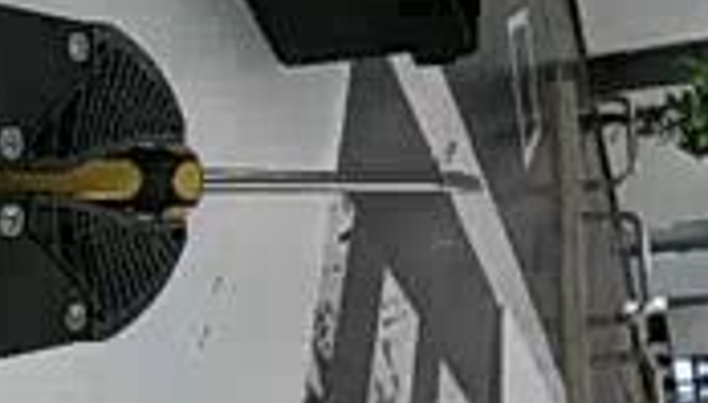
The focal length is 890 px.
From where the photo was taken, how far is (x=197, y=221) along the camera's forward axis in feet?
1.77

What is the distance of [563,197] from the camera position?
768.4 cm

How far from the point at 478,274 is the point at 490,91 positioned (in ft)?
4.62

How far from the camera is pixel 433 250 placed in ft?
12.44

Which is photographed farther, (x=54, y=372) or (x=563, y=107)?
(x=563, y=107)

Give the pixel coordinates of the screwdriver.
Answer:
(327, 181)

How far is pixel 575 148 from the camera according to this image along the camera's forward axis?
8.26m

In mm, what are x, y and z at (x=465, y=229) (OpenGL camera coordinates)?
(563, -140, -4357)

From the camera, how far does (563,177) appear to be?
7884mm

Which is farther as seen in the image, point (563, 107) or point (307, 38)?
point (563, 107)

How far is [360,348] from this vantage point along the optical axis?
9.318ft

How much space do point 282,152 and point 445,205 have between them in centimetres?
344.7

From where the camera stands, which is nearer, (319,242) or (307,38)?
(307,38)

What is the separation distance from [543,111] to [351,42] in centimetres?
726.4

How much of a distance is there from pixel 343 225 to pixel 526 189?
3592 mm

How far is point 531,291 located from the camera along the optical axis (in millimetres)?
6147

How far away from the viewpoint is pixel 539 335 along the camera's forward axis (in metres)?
5.91

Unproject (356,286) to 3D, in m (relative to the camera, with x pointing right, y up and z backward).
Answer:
(0.015, -0.273, -2.872)
